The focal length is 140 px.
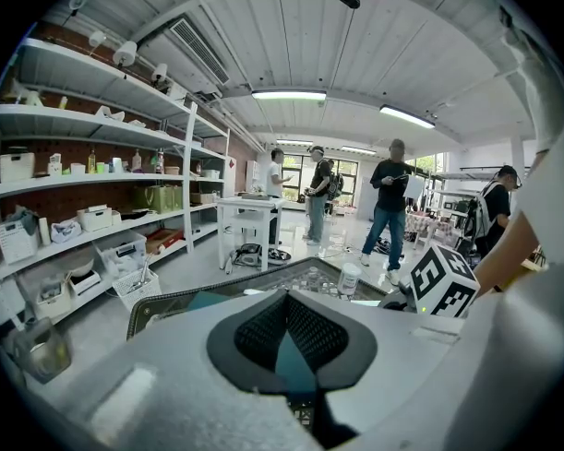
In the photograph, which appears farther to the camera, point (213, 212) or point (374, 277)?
point (213, 212)

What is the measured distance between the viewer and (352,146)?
4052mm

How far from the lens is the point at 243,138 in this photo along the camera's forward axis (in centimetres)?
392.6

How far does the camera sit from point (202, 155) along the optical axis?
2.003m

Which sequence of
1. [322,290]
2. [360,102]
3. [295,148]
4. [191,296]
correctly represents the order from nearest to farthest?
[191,296], [322,290], [360,102], [295,148]

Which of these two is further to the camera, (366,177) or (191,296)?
(366,177)

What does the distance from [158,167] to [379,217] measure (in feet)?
8.966

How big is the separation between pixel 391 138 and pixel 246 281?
5045 millimetres

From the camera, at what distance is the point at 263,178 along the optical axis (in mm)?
5366

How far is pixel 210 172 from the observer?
2.056m

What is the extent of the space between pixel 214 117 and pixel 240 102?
68.0 cm

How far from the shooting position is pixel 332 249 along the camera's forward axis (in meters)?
2.306

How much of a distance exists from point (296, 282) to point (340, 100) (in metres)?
2.920

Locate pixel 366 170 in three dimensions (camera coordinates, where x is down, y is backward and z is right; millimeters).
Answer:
(-2163, -4742, 3282)

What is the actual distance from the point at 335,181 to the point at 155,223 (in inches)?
112.93

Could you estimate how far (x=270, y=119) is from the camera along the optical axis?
3294mm

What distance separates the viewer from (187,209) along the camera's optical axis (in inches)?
63.80

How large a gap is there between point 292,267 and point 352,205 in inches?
220.13

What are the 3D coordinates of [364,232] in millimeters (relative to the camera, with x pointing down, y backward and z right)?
(209, -3481, 2240)

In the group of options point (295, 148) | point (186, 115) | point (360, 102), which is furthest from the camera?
point (295, 148)

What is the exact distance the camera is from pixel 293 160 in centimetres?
493.4

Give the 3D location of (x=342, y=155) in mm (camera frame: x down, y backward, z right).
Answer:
(-2675, -4725, 2283)

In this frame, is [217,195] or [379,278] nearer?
[379,278]
